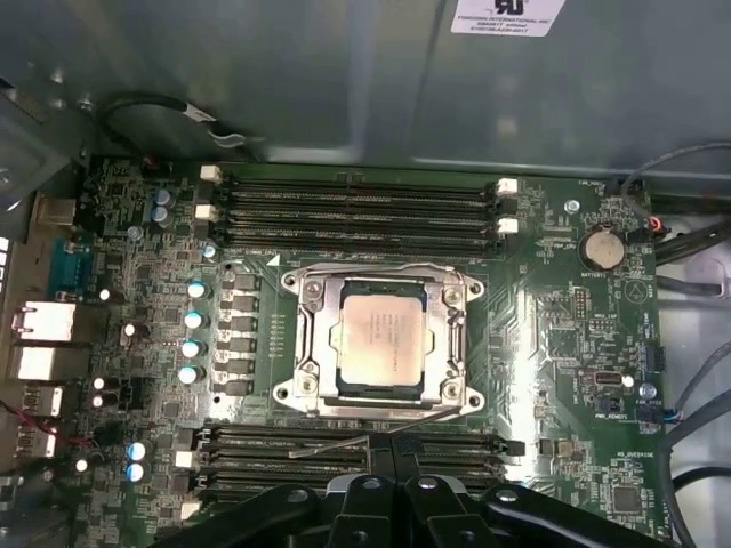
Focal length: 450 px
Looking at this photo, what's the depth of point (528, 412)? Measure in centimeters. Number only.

22.5

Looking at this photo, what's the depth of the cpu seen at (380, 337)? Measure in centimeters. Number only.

22.2

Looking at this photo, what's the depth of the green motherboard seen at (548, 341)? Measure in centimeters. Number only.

23.2

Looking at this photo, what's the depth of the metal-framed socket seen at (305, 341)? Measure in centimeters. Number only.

22.5

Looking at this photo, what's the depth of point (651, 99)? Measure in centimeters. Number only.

17.4

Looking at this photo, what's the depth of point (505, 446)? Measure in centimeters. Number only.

21.4

